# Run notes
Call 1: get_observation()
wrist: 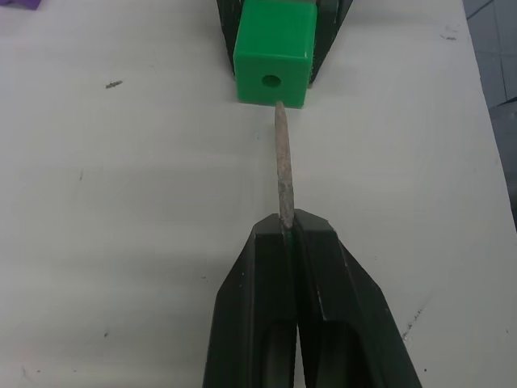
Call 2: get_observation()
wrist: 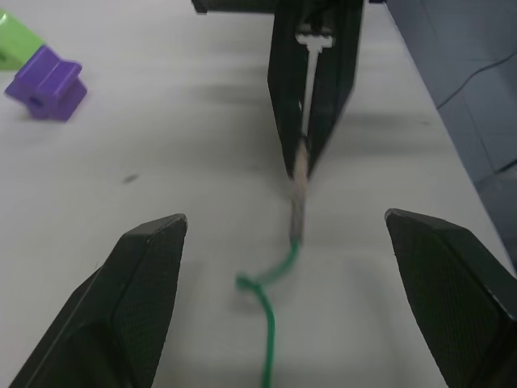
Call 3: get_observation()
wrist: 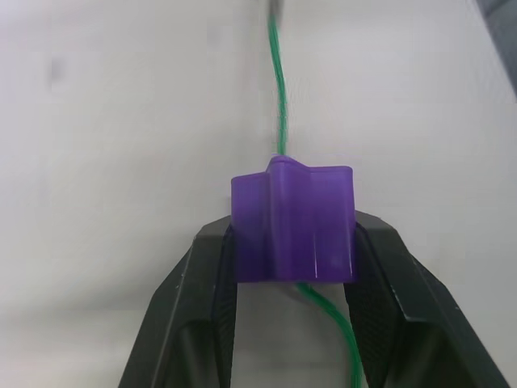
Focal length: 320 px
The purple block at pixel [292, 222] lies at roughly 3 in from the camera.
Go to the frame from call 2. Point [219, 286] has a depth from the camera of 5 in.
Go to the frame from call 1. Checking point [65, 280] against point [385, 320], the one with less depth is point [385, 320].
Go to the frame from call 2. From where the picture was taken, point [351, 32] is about 5 in away.
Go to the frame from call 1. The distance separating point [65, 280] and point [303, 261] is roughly 3 in.
